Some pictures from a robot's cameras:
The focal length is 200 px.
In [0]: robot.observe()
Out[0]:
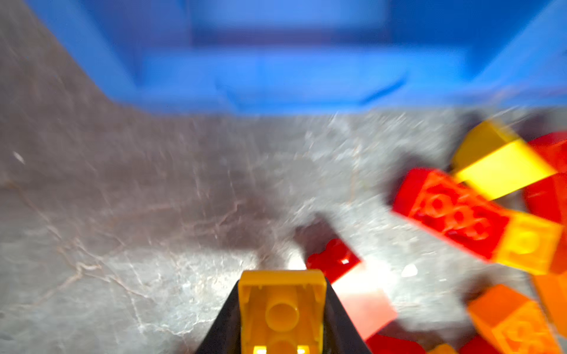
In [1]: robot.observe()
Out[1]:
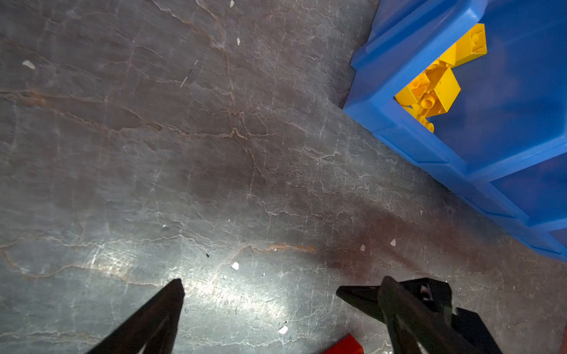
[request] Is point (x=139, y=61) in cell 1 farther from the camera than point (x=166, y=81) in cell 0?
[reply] Yes.
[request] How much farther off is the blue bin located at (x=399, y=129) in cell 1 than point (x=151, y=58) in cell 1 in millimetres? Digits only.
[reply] 27
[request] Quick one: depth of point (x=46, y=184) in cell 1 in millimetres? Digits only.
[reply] 129
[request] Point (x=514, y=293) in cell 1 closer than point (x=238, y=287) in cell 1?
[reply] No.
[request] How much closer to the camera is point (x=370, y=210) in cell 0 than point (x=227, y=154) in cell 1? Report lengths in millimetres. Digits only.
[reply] 30
